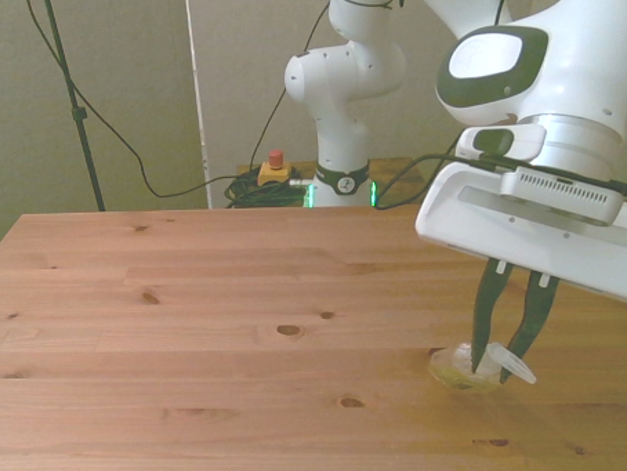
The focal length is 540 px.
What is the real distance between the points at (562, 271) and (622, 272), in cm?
4.3
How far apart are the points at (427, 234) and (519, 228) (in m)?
0.076
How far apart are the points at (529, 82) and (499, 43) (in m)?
0.047
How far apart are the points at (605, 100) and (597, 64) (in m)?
0.030
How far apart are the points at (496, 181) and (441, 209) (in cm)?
5.1
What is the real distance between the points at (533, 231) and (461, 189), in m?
0.069
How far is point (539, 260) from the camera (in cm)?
45.7
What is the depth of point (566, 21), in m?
0.465
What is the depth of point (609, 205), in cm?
44.7
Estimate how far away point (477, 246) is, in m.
0.474
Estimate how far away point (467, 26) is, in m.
0.651
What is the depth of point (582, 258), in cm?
44.8
